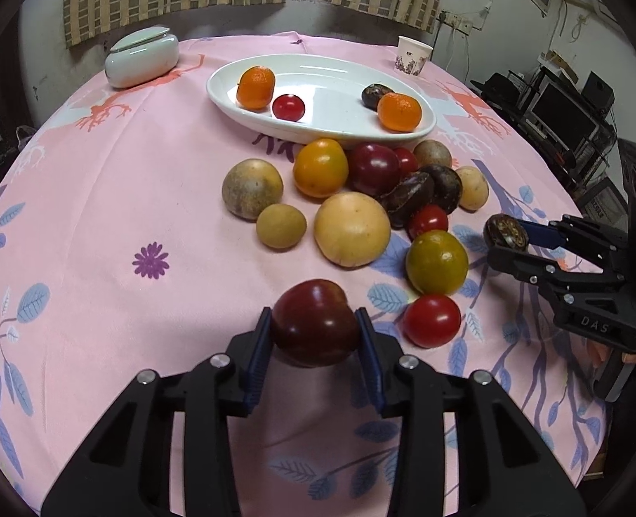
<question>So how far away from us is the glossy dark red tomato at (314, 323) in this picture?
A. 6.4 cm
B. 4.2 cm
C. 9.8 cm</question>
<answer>C. 9.8 cm</answer>
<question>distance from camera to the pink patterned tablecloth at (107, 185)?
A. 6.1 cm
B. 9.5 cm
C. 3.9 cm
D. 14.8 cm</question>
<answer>D. 14.8 cm</answer>
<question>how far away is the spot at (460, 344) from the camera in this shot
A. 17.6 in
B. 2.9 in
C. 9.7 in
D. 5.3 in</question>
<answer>D. 5.3 in</answer>
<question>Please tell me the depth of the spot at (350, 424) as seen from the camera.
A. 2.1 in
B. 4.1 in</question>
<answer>B. 4.1 in</answer>
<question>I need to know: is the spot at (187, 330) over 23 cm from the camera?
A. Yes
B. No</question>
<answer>B. No</answer>
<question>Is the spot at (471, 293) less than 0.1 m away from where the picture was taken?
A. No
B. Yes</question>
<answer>A. No</answer>
